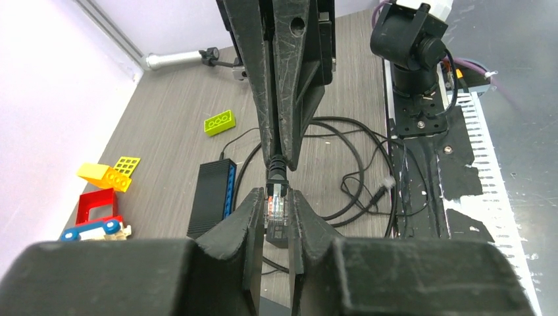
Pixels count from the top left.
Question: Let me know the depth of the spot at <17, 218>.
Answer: Approx. 59.2 centimeters.

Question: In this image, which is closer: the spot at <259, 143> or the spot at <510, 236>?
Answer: The spot at <510, 236>.

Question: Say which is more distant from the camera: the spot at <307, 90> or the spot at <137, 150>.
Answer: The spot at <137, 150>.

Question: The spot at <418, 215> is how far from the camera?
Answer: Approx. 37.1 centimeters.

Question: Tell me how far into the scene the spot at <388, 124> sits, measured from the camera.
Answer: Approx. 46.3 centimeters.

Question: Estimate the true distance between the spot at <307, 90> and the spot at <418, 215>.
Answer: Approx. 26.7 centimeters.

